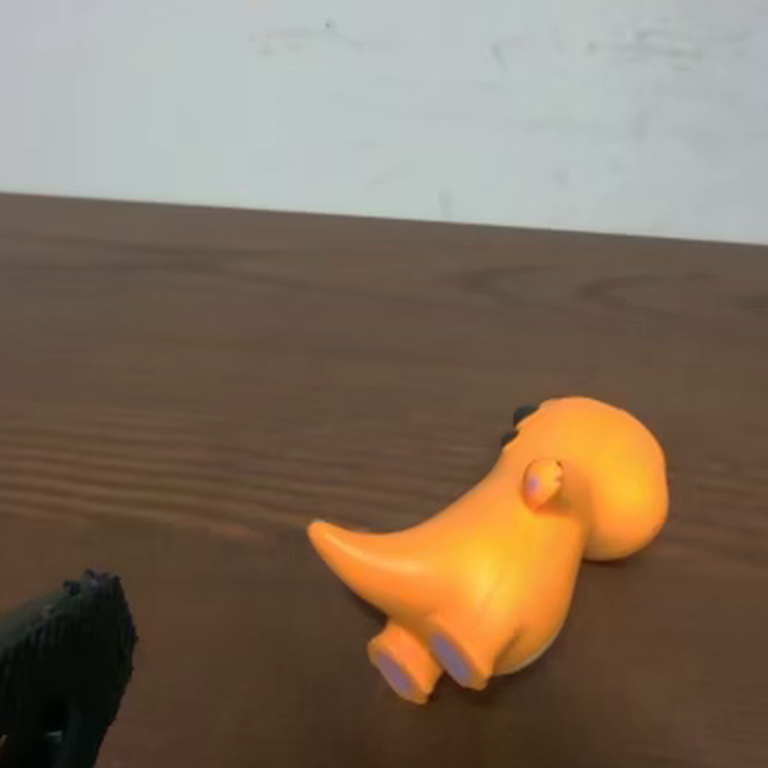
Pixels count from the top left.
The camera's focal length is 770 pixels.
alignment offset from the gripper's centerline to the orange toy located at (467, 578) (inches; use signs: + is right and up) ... (-0.2, -3.8)
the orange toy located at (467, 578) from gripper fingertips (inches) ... 5.8
